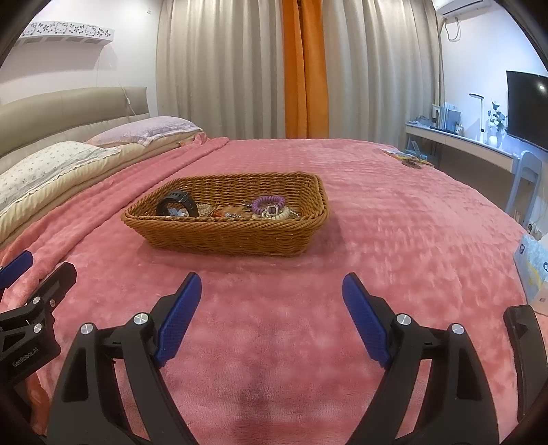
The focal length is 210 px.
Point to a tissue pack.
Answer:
(532, 267)

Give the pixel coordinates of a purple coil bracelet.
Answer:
(268,200)

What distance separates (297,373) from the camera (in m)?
0.13

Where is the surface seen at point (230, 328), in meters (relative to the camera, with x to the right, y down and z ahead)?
(-0.038, 0.092, 0.166)

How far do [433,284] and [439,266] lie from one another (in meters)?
0.04

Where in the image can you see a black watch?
(178, 203)

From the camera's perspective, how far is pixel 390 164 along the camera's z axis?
69.2 cm

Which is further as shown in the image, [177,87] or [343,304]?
[177,87]

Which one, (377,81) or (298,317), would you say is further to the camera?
(377,81)

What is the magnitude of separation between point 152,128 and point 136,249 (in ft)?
2.83

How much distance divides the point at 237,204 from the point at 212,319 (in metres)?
0.24

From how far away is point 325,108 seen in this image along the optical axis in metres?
1.74

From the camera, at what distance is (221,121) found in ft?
6.14

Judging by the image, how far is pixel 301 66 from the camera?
154.3 cm

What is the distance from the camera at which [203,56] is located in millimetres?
1533

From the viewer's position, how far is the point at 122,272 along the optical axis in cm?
22.6

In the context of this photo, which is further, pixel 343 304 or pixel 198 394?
pixel 343 304

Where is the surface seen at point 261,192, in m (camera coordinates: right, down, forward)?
(-0.021, -0.054, 0.374)

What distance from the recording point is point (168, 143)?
0.96m

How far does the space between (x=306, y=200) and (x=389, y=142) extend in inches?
78.77
